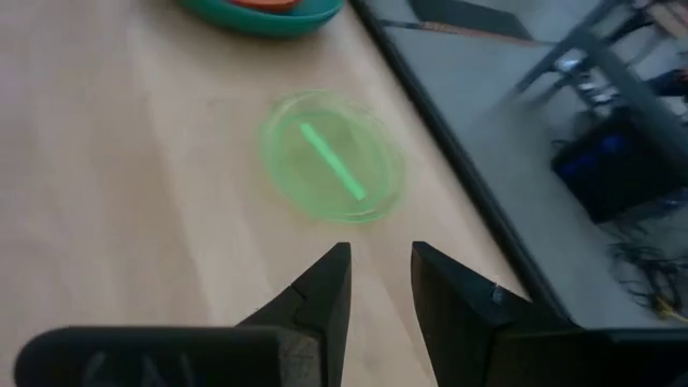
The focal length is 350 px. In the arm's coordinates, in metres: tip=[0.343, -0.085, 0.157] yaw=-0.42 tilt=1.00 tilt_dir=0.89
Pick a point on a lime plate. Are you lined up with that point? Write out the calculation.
Lime plate: pixel (331, 173)
Going straight down, the gripper lands at: (269, 348)
Error right in the picture ≈ 0.041 m
Error up in the picture ≈ 0.163 m
Picture right, in the arm's axes = (cos(yaw), sin(yaw)) = (cos(-0.42), sin(-0.42)) = (0.913, -0.408)
Picture up, in the arm's axes = (-sin(yaw), cos(yaw)) = (0.408, 0.913)
Move = error right * picture right + error up * picture up = 0.041 * (0.913, -0.408) + 0.163 * (0.408, 0.913) = (0.104, 0.132) m
Goal = tip + move = (0.343, -0.085) + (0.104, 0.132) = (0.447, 0.047) m
Distance to move = sqrt(0.104^2 + 0.132^2) = 0.168 m
Lined up (within 0.02 m)? 0.168 >= 0.02, so no
